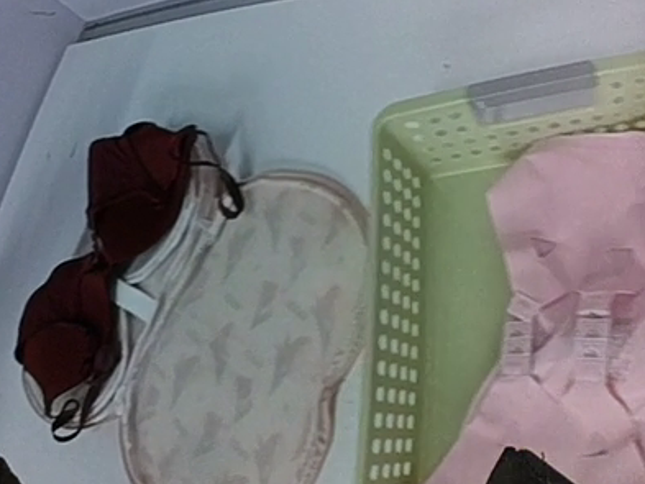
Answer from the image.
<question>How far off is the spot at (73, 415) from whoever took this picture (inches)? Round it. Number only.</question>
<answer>19</answer>
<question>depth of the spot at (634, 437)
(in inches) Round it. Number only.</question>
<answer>10</answer>
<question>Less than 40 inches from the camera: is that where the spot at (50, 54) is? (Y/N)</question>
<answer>Y</answer>
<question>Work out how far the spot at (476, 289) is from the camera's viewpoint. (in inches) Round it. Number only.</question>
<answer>15</answer>
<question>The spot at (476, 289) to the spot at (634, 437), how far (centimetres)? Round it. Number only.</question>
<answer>15</answer>
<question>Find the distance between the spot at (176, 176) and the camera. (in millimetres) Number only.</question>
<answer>502</answer>
